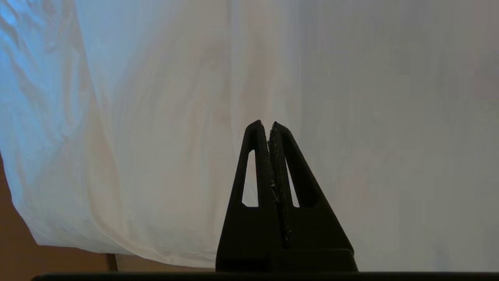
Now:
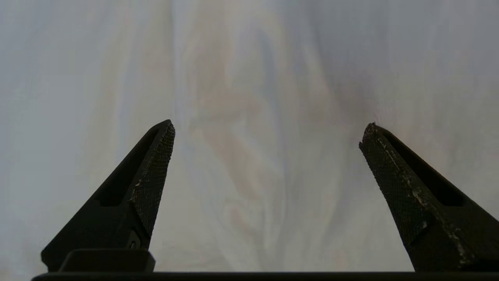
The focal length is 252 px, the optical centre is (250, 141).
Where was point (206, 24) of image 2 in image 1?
[249, 99]
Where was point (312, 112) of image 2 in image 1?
[319, 164]
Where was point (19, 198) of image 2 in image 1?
[142, 199]
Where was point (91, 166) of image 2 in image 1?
[180, 184]
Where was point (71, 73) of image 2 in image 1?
[171, 126]
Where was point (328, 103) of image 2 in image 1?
[331, 158]
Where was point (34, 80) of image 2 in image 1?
[152, 129]
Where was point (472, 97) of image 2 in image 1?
[445, 164]
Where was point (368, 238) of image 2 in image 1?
[365, 262]
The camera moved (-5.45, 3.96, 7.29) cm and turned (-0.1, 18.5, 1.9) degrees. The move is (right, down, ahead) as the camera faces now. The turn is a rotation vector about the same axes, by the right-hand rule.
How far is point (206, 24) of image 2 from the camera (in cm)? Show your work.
In image 1: (249, 99)
Lens distortion: small
Corrected for the turn = (249, 99) rotated by (0.1, -18.5, -1.9) degrees = (163, 98)
Parallax in y = 98 − 24 = 74 px
Pixels from centre = 98 − 141 = -43 px
Depth = (focal length × move down − pixels from centre × move ahead) / parallax = (252 × 3.96 − (-43) × 7.29) / 74 = (997.92 − (-313.47)) / 74 = 1311.39 / 74 = 17.7 cm
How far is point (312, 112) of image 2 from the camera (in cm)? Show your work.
In image 1: (319, 164)
Lens distortion: small
Corrected for the turn = (319, 164) rotated by (0.1, -18.5, -1.9) degrees = (237, 162)
Parallax in x = 237 − 312 = -75 px
Pixels from centre = 237 − 250 = -13 px
Depth = (focal length × move right − pixels from centre × move ahead) / parallax = (252 × (-5.45) − (-13) × 7.29) / (-75) = (-1373.4 − (-94.77)) / (-75) = -1278.63 / (-75) = 17.0 cm
